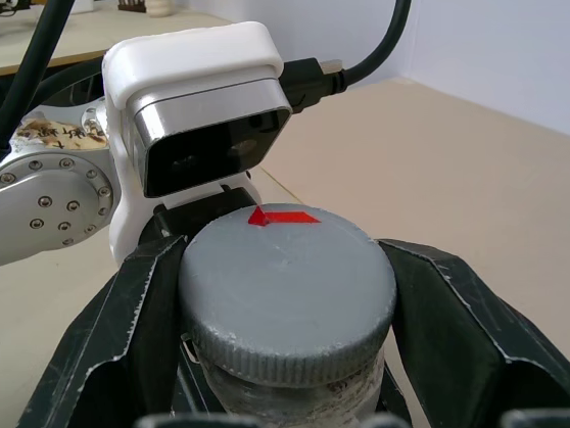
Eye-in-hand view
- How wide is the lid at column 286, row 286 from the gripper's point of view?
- 45 mm
